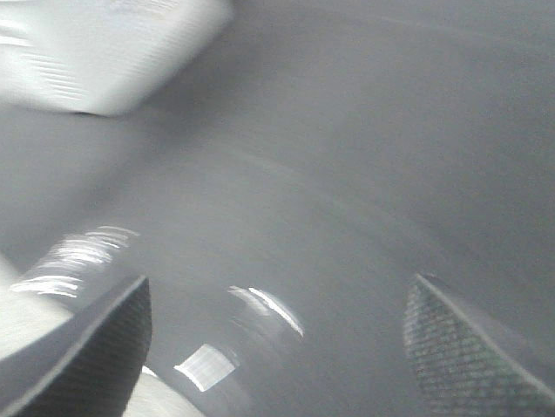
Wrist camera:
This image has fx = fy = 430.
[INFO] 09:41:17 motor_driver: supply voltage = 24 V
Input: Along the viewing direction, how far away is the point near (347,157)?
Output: I'd estimate 48cm.
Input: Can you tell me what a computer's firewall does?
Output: A firewall filters network traffic to block unwanted or unauthorised connections.
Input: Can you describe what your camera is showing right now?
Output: A blurry close view of a dark grey surface with a pale object at the upper left, another pale shape at the lower left, some shiny whitish patches near the bottom, and two grey fingertips at the lower corners.
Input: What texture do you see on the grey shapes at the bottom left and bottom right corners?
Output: fine ridges
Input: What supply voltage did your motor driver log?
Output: The logged supply voltage was 24 V.
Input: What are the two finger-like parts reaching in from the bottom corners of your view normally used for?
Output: gripping and holding objects
